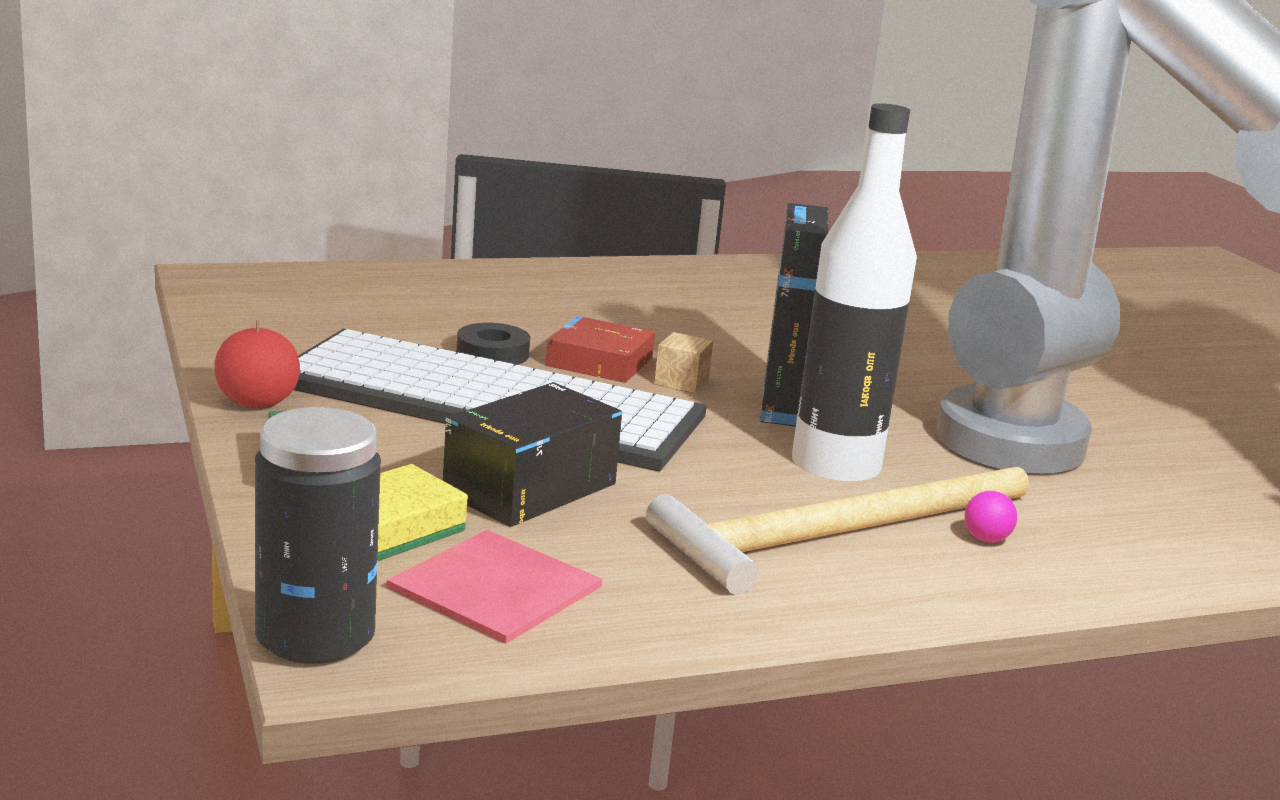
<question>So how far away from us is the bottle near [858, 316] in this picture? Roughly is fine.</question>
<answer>That's 1.2 m.</answer>
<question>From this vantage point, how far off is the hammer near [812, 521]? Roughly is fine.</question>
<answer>About 1.2 m.</answer>
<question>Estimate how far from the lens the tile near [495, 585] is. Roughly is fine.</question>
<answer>I'd say 1.1 m.</answer>
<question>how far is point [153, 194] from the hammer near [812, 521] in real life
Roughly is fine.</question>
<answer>roughly 2.3 m</answer>
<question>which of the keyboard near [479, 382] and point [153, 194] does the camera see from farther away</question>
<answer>Point [153, 194], it's more distant.</answer>
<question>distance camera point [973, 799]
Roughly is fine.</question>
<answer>Roughly 2.4 m.</answer>
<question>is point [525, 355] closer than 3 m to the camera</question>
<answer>yes</answer>
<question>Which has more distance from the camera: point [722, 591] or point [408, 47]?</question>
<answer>It would be point [408, 47].</answer>
